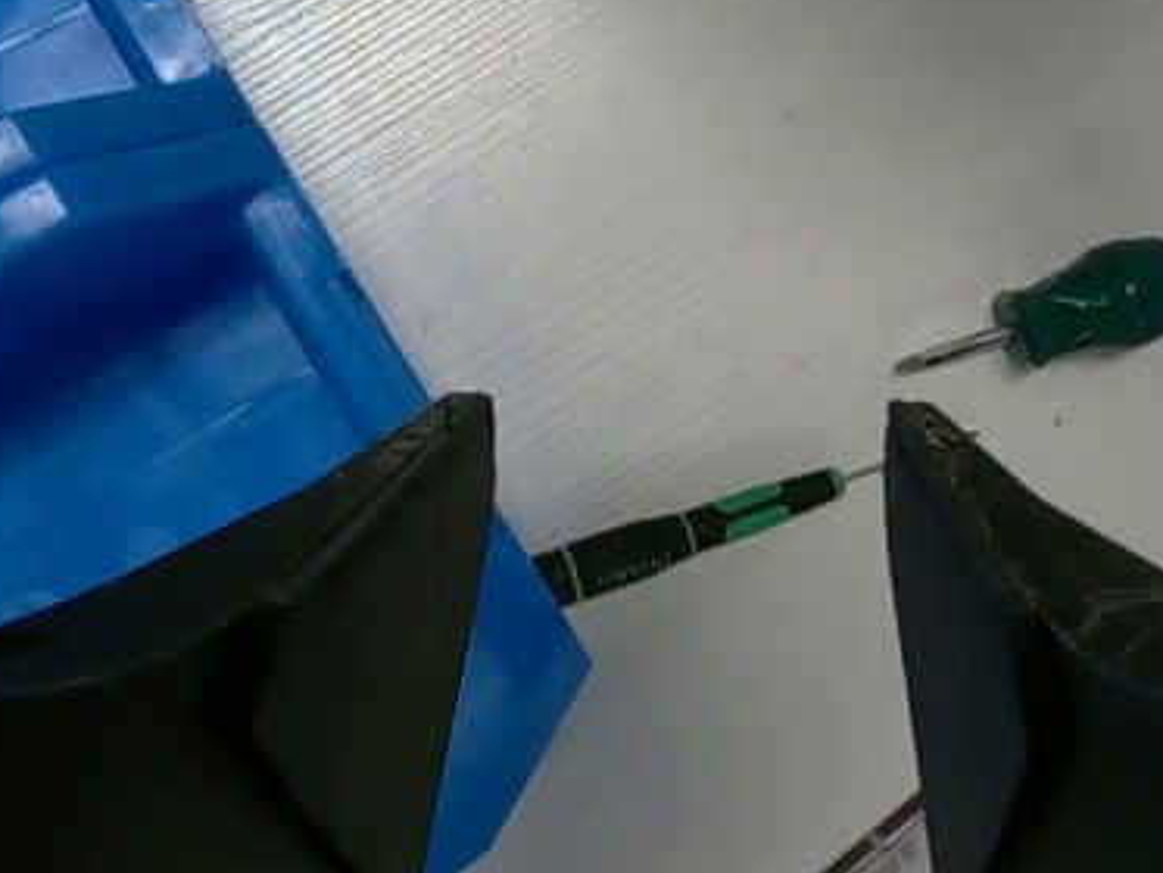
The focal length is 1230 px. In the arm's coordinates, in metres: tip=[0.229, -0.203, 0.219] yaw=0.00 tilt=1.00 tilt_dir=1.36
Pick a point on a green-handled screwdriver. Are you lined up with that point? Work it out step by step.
Green-handled screwdriver: pixel (1130, 291)
Spot straight below the gripper: (487, 404)
Error right in the picture ≈ 0.189 m
Error up in the picture ≈ 0.034 m
Picture right, in the arm's axes = (cos(yaw), sin(yaw)) = (cos(0.00), sin(0.00)) = (1.000, 0.000)
Picture up, in the arm's axes = (-sin(yaw), cos(yaw)) = (0.000, 1.000)
Move = error right × picture right + error up × picture up = 0.189 × (1.000, 0.000) + 0.034 × (0.000, 1.000) = (0.189, 0.034) m
Target = tip + move = (0.229, -0.203) + (0.189, 0.034) = (0.418, -0.169) m
Length of the move = √(0.189² + 0.034²) = 0.192 m
Lined up (within 0.02 m)? 0.192 ≥ 0.02, so no
